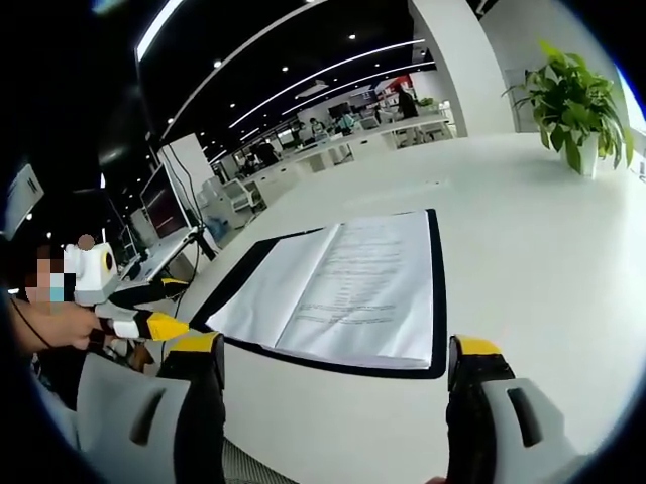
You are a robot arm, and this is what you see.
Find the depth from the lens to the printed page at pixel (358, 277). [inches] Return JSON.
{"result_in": 11.7}
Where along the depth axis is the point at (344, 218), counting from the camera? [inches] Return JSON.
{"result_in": 20.0}
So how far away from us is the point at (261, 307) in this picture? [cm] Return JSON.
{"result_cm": 32.9}
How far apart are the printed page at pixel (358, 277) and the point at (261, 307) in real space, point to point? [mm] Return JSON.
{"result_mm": 167}
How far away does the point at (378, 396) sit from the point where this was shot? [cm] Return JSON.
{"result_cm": 15.8}
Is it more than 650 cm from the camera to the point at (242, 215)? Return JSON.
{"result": false}
